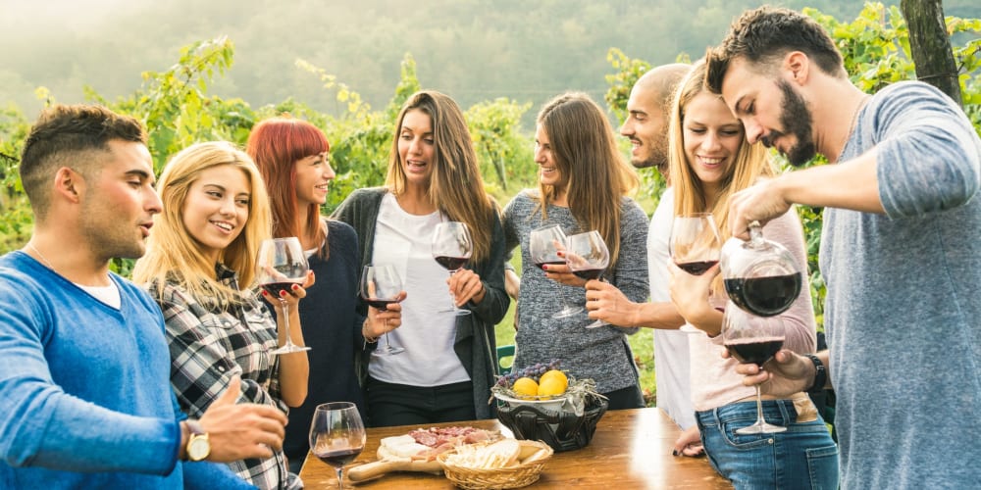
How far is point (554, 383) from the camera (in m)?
2.30
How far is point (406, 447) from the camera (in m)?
2.27
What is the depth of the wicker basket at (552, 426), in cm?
227.0
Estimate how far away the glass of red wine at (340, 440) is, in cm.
185.2
